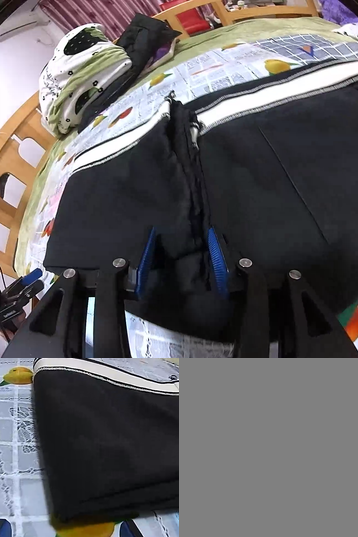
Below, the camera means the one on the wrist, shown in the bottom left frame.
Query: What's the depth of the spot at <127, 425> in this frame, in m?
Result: roughly 0.197 m
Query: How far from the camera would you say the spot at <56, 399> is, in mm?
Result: roughly 194 mm
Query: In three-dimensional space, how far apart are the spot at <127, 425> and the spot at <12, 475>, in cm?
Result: roughly 12.1 cm
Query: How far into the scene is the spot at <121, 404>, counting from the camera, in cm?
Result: roughly 22.2 cm
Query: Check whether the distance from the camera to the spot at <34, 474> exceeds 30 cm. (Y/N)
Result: N
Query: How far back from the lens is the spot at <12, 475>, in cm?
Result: roughly 15.3 cm
